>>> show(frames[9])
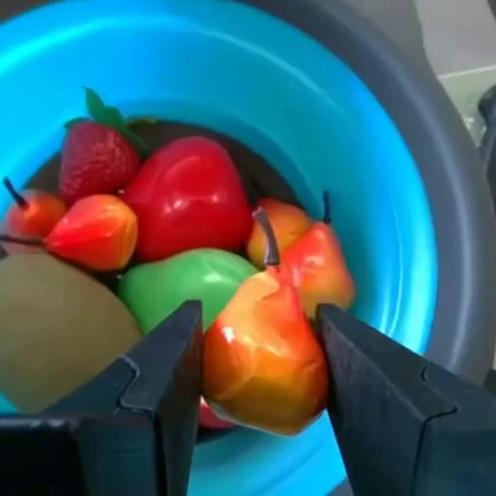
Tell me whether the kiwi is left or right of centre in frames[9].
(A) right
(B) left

(B)

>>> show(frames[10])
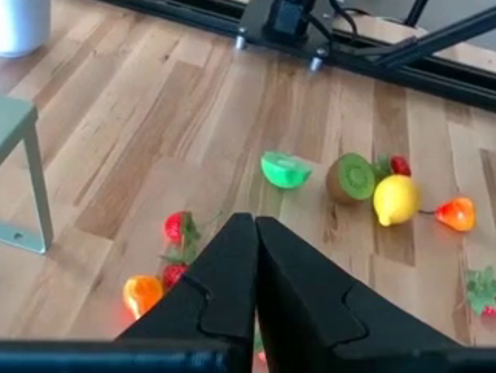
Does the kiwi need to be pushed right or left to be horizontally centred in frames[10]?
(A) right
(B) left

(B)

